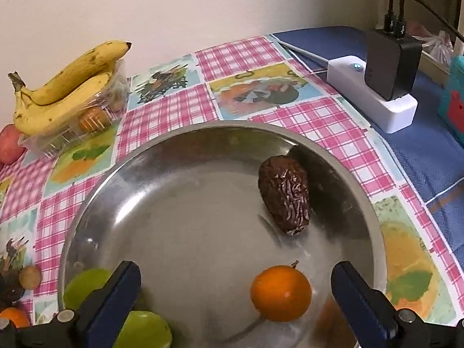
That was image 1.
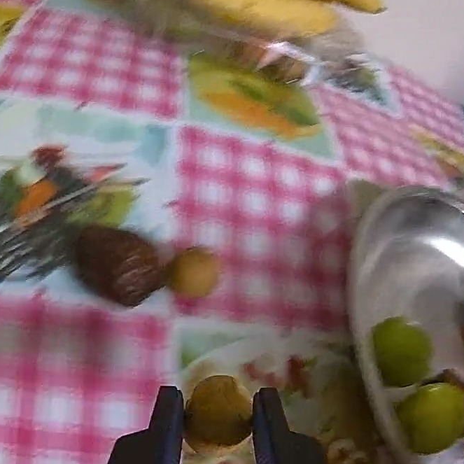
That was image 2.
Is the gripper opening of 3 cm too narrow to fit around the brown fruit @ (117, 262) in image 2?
Yes.
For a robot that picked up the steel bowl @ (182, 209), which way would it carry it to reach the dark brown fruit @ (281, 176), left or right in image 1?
Right.
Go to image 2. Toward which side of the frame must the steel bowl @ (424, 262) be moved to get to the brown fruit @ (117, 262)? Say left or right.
Left.
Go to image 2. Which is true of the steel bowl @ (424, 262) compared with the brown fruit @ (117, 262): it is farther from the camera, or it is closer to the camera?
Farther.
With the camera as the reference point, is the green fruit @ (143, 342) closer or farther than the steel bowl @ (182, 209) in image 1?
Closer.
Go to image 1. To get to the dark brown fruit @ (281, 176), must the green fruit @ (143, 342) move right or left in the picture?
Right.
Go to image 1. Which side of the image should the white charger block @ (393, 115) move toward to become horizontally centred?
Left.
